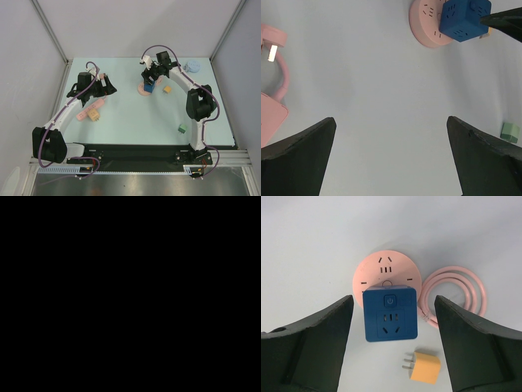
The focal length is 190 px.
<question>Can you tell how far the cube at (464,15) is from the camera, in millimetres? A rough figure will do. Tell me briefly.</question>
<answer>304 millimetres, roughly.</answer>
<question>Pick the farther one: the point at (328,60) or the point at (440,161). Tell me briefly.</question>
<answer>The point at (440,161) is farther.</answer>
<question>Ranking the point at (267,181) and the point at (463,162) by distance from the camera, which comes out farther? Tell me briefly.</question>
<answer>It would be the point at (463,162).</answer>
